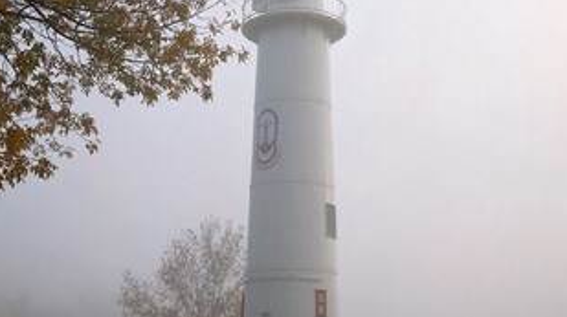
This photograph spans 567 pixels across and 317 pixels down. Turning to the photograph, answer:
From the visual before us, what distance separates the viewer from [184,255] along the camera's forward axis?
39.9 metres

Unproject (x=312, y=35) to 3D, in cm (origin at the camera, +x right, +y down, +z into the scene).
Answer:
(90, -378, 2602)

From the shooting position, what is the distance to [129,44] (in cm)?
975

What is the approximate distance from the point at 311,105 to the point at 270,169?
2294 mm

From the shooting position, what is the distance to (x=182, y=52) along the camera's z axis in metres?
10.2

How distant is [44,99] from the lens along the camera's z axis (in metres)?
10.2

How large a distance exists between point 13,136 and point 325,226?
17300mm

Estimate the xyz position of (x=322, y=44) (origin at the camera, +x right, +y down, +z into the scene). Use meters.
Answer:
(1.19, -3.52, 26.22)

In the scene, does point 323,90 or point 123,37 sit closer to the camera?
point 123,37

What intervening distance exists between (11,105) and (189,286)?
3065 centimetres

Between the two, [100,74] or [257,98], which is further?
[257,98]

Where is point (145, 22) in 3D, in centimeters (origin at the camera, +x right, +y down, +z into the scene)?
(-161, -159, 986)

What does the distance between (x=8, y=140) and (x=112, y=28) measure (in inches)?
97.2

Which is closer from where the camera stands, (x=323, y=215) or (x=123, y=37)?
(x=123, y=37)

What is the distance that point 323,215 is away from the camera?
80.0 feet

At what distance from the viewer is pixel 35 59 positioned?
8661 mm

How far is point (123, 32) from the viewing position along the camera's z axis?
381 inches

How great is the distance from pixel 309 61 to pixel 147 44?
52.4 ft

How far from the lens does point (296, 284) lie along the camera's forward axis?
23.5 metres

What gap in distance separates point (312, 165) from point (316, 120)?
1476 mm

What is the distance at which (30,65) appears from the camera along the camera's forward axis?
837 cm
